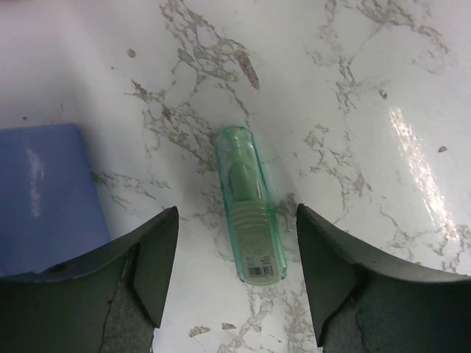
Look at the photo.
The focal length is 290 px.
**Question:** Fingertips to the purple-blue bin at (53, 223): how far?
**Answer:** The purple-blue bin lies roughly 9 cm from the fingertips.

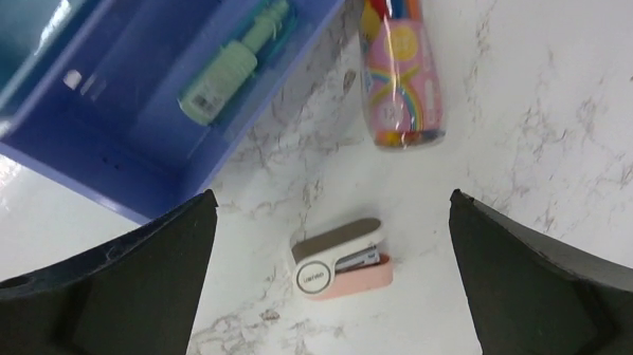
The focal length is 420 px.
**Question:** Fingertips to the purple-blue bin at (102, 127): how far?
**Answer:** The purple-blue bin lies roughly 16 cm from the fingertips.

